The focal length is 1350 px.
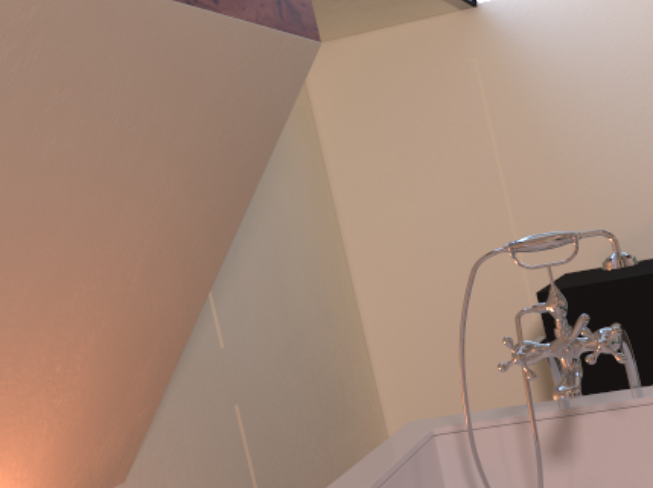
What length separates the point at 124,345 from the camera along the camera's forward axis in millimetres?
3052

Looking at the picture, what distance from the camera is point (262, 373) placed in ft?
15.2

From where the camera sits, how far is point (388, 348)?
5828mm

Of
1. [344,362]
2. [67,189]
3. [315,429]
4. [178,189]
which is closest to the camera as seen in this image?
[67,189]

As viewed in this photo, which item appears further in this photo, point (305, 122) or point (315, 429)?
point (305, 122)

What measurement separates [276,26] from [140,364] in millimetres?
863

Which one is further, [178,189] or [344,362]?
[344,362]

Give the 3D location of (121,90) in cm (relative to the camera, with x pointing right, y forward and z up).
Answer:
(-36, 242, 27)

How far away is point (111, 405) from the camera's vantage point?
3171 mm

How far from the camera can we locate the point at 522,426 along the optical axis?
2727mm

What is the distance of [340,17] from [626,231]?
1459mm

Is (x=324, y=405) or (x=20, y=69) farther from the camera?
(x=324, y=405)

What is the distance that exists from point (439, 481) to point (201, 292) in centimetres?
91

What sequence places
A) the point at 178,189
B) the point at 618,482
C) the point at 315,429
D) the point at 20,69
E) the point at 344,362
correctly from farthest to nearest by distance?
the point at 344,362, the point at 315,429, the point at 178,189, the point at 618,482, the point at 20,69

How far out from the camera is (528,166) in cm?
559

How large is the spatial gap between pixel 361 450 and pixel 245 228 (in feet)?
3.98

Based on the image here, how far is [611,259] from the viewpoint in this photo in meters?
2.48

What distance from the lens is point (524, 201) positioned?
5.60 m

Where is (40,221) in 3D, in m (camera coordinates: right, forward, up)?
(-0.50, 2.37, 0.04)

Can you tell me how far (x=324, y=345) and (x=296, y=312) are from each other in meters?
0.30

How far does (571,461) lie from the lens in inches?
106

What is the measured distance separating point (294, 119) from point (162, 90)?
3022 millimetres

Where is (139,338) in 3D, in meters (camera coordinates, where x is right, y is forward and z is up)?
(-0.43, 3.12, -0.22)
